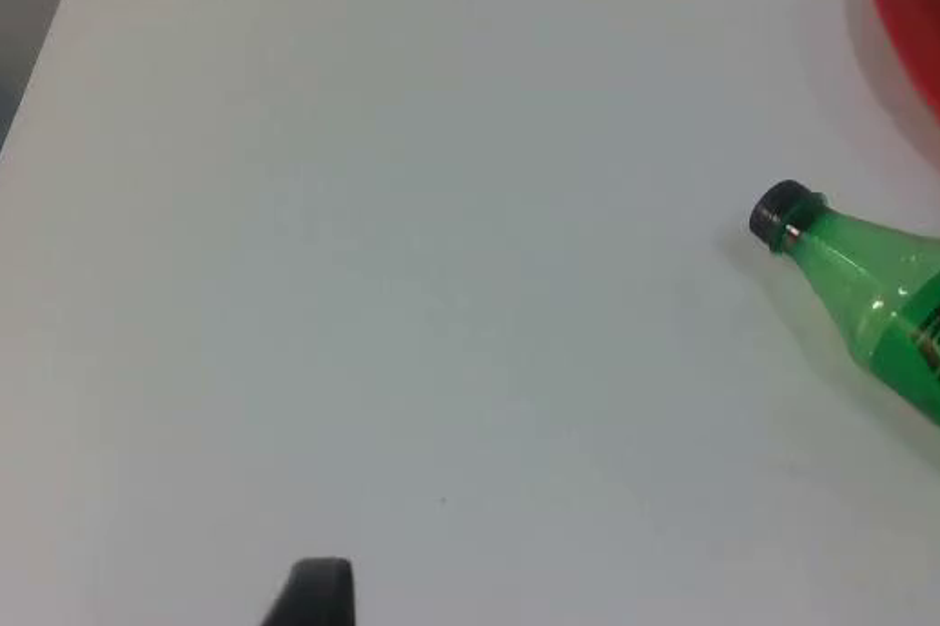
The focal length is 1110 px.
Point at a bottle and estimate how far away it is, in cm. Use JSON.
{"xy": [886, 282], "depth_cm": 44.3}
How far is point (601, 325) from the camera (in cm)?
50.7
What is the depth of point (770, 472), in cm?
44.9
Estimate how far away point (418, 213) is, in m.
0.570
